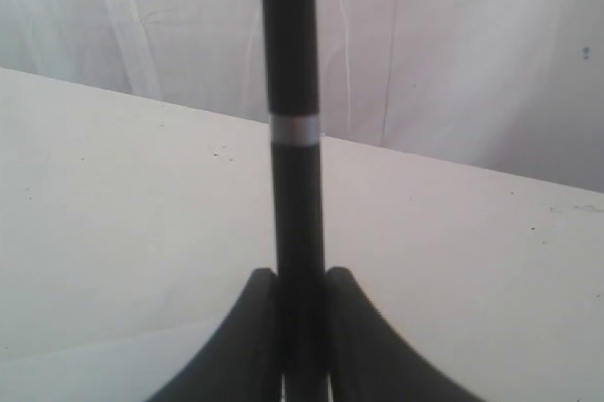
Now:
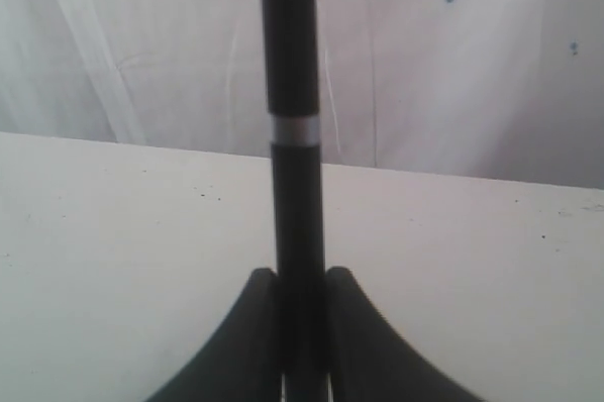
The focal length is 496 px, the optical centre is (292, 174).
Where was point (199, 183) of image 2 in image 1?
[212, 143]
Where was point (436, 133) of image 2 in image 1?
[445, 120]
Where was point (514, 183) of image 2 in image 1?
[513, 175]
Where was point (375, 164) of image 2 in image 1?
[382, 143]
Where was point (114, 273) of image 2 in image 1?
[127, 219]
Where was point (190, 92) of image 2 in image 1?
[210, 53]
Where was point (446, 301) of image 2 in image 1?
[434, 277]
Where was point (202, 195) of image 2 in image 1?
[215, 155]
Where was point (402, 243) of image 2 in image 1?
[400, 221]
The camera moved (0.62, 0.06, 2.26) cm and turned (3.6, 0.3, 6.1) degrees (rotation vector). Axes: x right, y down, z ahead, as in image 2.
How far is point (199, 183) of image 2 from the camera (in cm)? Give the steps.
Same point in image 1: (212, 143)
Lens distortion: small
Corrected for the turn = (212, 143) rotated by (-3.6, -0.3, -6.1) degrees = (208, 183)
Parallax in x = 208 − 199 = 9 px, too small to triangulate
Estimated depth ≈ 53.2 cm
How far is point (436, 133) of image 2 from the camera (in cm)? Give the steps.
Same point in image 1: (445, 120)
Lens distortion: small
Corrected for the turn = (445, 120) rotated by (-3.6, -0.3, -6.1) degrees = (436, 136)
Parallax in y = 136 − 133 = 3 px, too small to triangulate
Estimated depth ≈ 56.3 cm
